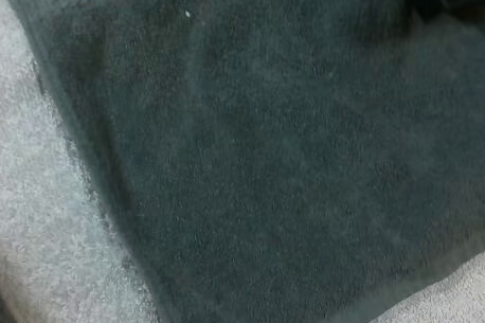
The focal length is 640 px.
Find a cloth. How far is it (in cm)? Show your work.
Position in the image: (297, 169)
Opposite edges: (101, 194), (477, 11)
Size in pixels = √((477 − 101)² + (194 − 11)²) = 418 px
Physical size ≈ 23.1 cm
Distance from the camera = focal length × physical size / size in pixels = 640 × 23.1 / 418 = 35.4 cm
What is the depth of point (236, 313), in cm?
31.2
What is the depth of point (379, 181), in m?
0.34
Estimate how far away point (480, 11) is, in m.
0.37
